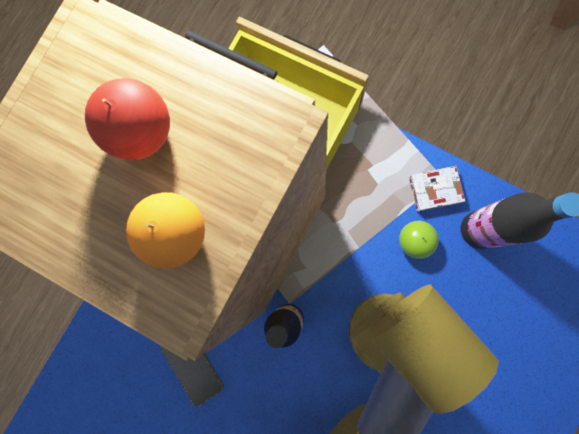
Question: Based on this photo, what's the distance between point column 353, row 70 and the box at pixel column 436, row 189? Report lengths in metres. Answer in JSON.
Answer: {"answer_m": 0.277}

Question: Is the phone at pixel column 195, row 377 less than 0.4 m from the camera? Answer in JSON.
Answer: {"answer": false}

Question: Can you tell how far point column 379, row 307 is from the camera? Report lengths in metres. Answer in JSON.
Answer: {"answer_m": 0.682}

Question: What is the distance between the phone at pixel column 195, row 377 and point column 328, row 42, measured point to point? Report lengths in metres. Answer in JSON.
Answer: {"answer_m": 1.402}

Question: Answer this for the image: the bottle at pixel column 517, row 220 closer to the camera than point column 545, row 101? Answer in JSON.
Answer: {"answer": true}

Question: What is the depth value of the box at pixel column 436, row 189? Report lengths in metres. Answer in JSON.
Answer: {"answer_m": 0.794}

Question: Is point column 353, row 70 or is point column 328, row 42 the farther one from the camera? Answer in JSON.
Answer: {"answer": "point column 328, row 42"}

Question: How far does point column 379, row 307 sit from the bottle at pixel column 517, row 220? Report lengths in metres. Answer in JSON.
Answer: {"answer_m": 0.248}

